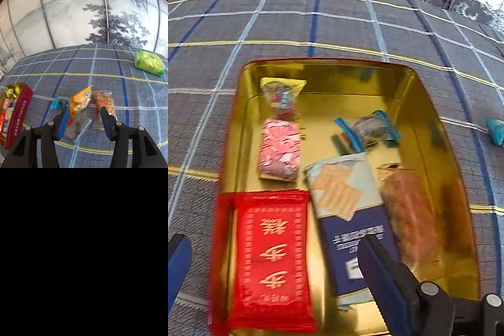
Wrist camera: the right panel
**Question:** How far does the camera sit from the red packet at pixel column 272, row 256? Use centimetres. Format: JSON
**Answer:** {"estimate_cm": 16.5}

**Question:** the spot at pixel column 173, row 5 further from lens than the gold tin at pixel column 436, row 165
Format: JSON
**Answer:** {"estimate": true}

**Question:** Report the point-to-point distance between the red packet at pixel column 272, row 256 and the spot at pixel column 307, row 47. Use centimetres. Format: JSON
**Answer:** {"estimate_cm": 27.6}

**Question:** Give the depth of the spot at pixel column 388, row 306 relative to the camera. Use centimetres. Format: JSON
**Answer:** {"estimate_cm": 8.0}

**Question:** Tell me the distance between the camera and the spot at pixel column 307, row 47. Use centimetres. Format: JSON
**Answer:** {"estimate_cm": 31.8}

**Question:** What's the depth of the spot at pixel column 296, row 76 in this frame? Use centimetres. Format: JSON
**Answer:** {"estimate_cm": 24.1}

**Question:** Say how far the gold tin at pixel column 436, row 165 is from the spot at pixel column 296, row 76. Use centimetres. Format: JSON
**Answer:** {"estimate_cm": 16.0}

